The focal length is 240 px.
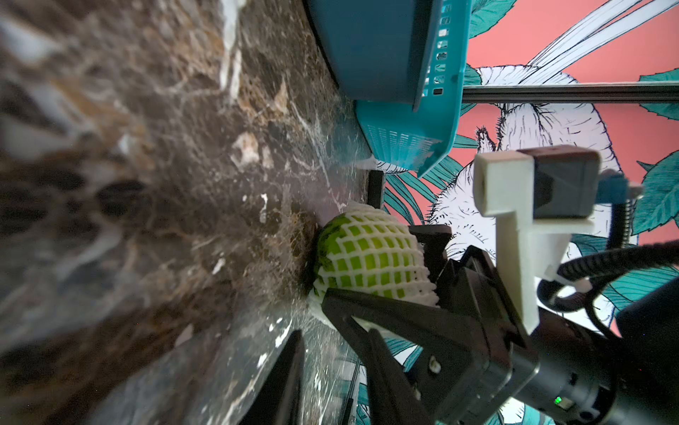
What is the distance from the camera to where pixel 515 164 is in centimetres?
11.5

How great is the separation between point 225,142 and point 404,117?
21.8 centimetres

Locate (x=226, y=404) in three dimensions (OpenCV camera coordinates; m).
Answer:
(-0.041, 0.071, 0.091)

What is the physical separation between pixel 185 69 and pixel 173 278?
0.167ft

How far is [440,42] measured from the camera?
0.743 ft

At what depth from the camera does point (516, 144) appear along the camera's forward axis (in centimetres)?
67.8

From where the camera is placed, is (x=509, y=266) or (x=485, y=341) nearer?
(x=485, y=341)

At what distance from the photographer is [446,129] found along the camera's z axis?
0.752 feet

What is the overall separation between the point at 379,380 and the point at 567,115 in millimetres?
910

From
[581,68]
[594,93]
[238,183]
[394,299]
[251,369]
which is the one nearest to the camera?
[238,183]

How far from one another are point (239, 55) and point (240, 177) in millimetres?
39

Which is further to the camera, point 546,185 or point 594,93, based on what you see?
point 594,93

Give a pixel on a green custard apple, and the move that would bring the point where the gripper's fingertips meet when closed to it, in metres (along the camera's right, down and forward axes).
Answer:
(370,258), offset (0.023, -0.021, 0.052)

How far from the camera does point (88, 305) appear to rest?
1.80 inches

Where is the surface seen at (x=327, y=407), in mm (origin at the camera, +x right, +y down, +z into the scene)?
(-7, 225, 284)

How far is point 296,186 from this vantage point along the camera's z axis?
0.14 metres

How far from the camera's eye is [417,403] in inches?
2.40

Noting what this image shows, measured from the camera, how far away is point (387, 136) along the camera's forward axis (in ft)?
1.00
